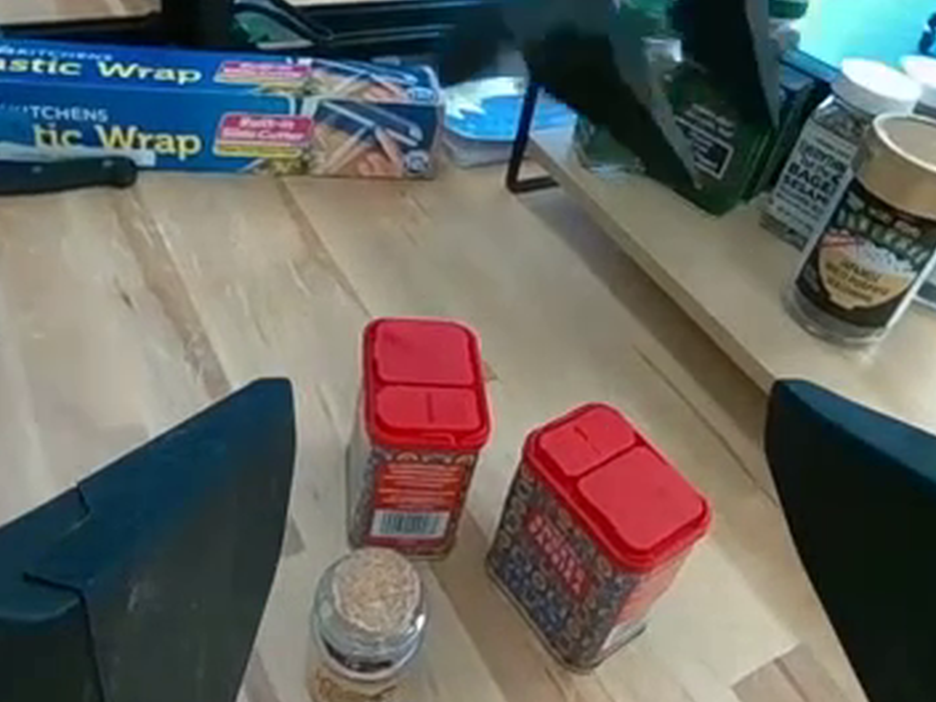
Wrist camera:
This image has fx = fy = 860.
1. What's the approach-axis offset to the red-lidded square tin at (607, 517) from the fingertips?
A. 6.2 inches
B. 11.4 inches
A
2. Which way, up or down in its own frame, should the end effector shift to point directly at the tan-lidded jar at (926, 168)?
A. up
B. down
B
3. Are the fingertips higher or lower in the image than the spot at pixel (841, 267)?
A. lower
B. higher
A
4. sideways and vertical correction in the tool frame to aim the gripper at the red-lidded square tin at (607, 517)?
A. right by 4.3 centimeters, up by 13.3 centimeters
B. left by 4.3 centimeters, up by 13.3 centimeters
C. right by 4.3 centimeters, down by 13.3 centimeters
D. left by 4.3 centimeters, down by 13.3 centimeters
C
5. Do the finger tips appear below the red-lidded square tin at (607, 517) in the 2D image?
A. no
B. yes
A
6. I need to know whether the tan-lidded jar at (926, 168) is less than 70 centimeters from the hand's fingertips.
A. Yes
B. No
A
